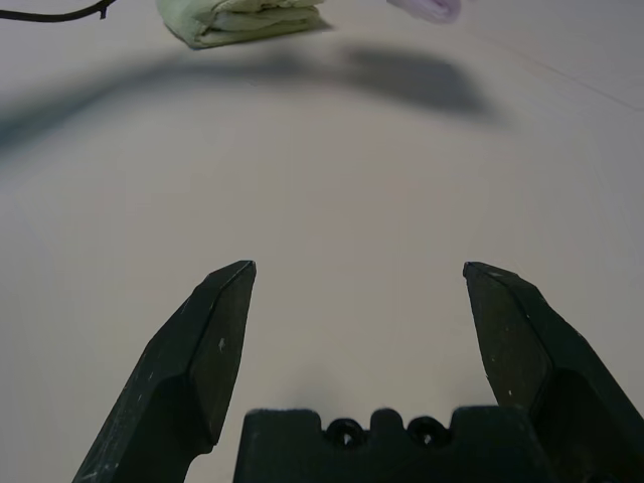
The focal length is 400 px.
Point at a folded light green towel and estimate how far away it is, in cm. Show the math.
Location: (242, 21)
Opposite edges: (165, 24), (317, 24)
Apparent span = 317 - 165 = 152 px
Actual span ≈ 18.5 cm
Depth = focal length · actual span / apparent span = 400 · 18.5 / 152 = 48.7 cm
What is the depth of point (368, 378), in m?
0.183
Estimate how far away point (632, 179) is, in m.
0.314
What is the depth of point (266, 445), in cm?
6.1
